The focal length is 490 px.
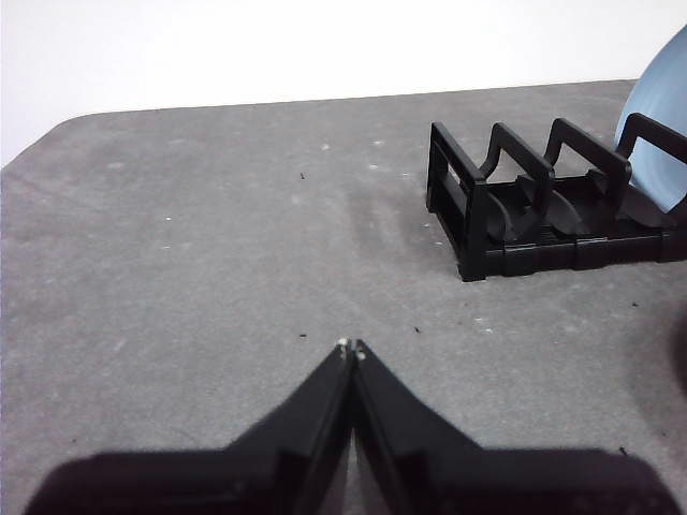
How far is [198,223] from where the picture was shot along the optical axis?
0.432 meters

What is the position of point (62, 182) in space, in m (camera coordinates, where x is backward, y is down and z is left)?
(-0.514, -0.079, 0.303)

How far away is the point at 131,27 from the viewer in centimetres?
67.2

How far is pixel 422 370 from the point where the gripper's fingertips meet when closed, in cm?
15.8

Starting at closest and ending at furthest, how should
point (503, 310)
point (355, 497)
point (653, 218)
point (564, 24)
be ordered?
point (355, 497) → point (503, 310) → point (653, 218) → point (564, 24)

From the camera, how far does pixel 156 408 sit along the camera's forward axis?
10.41 inches

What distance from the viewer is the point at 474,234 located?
0.332 m

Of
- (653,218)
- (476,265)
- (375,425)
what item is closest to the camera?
(375,425)

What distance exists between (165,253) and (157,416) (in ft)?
0.543

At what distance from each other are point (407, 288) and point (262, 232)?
14.2 cm

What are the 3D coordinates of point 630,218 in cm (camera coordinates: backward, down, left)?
(-38.4, -3.1, -21.8)

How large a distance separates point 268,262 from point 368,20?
0.479 metres

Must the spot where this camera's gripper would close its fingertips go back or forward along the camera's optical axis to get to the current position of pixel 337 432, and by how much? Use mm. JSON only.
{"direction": "back", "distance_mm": 37}

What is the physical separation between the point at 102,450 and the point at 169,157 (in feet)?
1.294

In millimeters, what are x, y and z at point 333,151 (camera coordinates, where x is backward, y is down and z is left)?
(-567, -124, 21)

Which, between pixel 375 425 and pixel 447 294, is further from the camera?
pixel 447 294

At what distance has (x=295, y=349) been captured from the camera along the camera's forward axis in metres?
0.299

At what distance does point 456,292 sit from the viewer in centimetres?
34.0

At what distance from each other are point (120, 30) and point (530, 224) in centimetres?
62.2

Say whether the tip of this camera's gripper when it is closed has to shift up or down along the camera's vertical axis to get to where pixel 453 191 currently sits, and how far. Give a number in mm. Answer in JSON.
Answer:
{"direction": "up", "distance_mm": 80}

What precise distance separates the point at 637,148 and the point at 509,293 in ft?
0.691

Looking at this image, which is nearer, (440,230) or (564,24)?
(440,230)

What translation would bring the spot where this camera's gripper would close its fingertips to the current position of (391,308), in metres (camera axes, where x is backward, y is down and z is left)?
(-0.195, 0.007, -0.027)

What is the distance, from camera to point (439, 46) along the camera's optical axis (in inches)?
28.64

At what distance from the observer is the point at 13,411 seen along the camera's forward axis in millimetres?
266

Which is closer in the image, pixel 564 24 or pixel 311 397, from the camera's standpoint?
pixel 311 397

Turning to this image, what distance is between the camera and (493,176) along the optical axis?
0.499 metres
